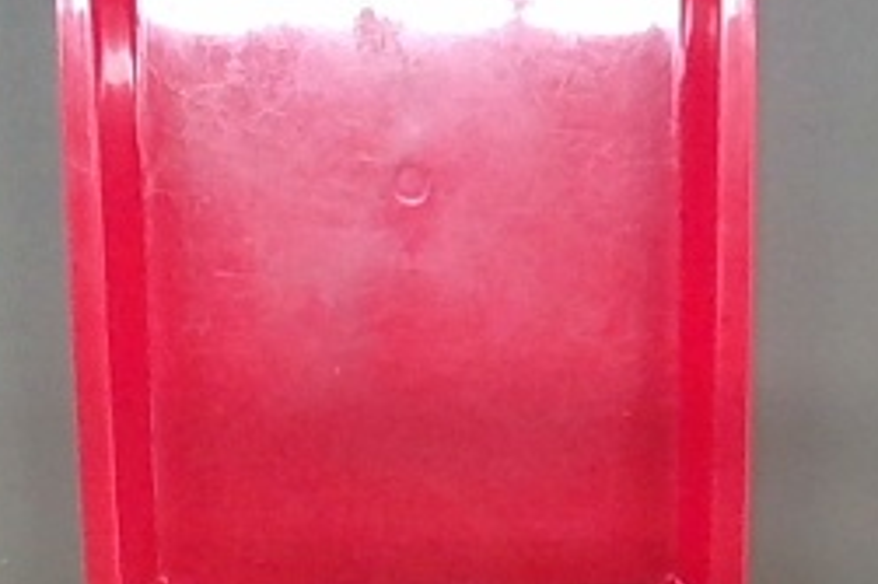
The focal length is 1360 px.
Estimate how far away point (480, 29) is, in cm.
54.0
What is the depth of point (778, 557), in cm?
57.1
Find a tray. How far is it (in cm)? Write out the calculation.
Pixel: (407, 75)
Edges: (71, 243), (750, 243)
Size in pixels = 750 - 71 = 679 px
Physical size ≈ 26.3 cm
Distance from the camera = focal length × physical size / size in pixels = 1360 × 26.3 / 679 = 52.7 cm
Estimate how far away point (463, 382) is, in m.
0.561
